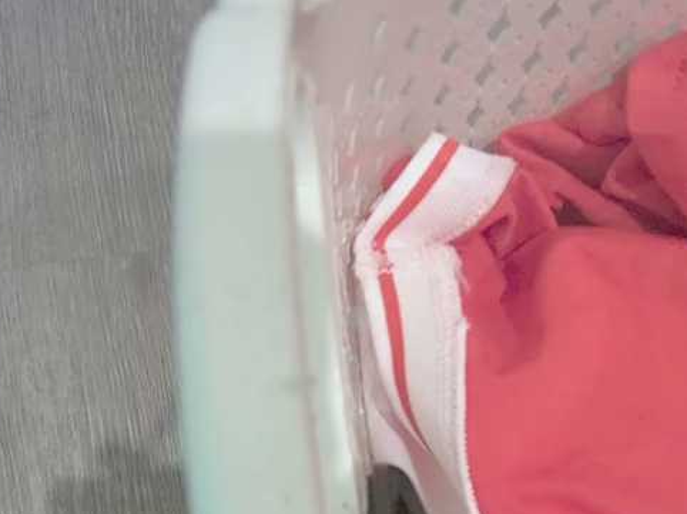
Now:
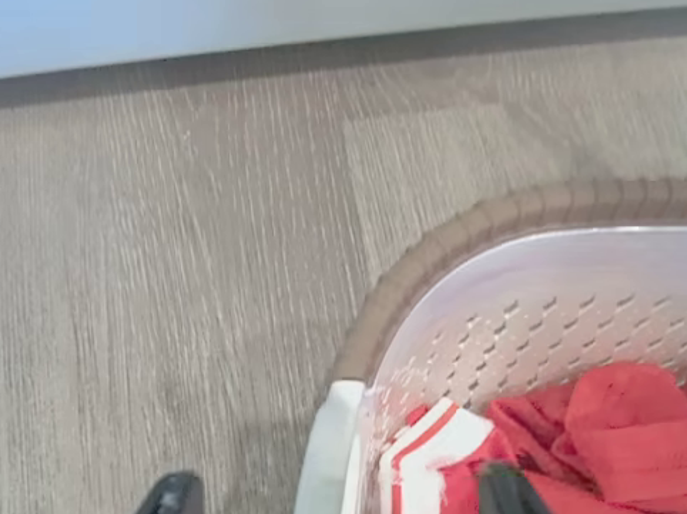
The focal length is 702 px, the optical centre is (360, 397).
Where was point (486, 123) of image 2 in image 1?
out of view
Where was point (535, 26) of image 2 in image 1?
out of view
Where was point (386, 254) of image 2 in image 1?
out of view
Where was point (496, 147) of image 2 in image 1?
out of view
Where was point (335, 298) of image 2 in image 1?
out of view
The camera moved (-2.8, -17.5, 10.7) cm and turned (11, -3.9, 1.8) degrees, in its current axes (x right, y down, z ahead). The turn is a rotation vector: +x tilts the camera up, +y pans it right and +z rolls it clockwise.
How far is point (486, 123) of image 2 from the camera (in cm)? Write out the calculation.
Same point in image 1: out of view, so can't triangulate
Depth by eye ≈ 36.3 cm
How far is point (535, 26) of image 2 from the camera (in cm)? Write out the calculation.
Same point in image 1: out of view, so can't triangulate
Depth by eye ≈ 37.3 cm
